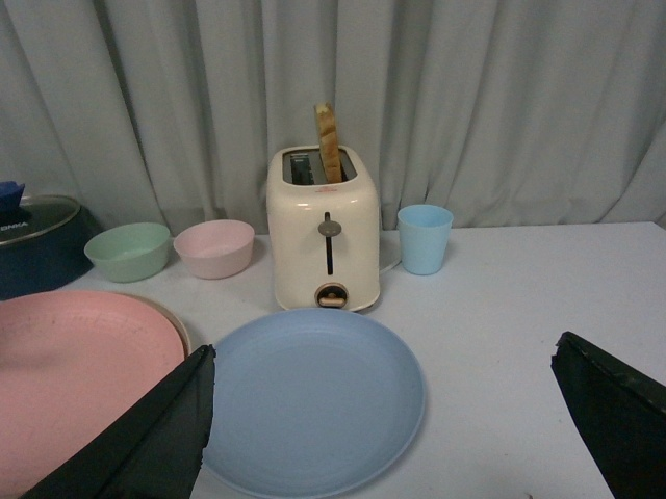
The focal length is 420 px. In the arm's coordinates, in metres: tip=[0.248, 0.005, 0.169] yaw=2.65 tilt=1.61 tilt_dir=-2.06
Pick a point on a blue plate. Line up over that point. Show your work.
Blue plate: at (312, 400)
Going straight down, the gripper lands: below the picture
Offset right in the picture ≈ -0.038 m
Offset up in the picture ≈ 0.215 m
Picture right, in the arm's axes = (cos(yaw), sin(yaw)) = (cos(2.65), sin(2.65)) = (-0.882, 0.472)
Picture up, in the arm's axes = (-sin(yaw), cos(yaw)) = (-0.472, -0.882)
Move = offset right · picture right + offset up · picture up = -0.038 · (-0.882, 0.472) + 0.215 · (-0.472, -0.882) = (-0.068, -0.208) m
Target = tip + move = (0.248, 0.005) + (-0.068, -0.208) = (0.180, -0.203) m
Length of the move = √((-0.068)² + (-0.208)²) = 0.219 m
Lined up before moving (within 0.02 m)? 0.219 ≥ 0.02, so no
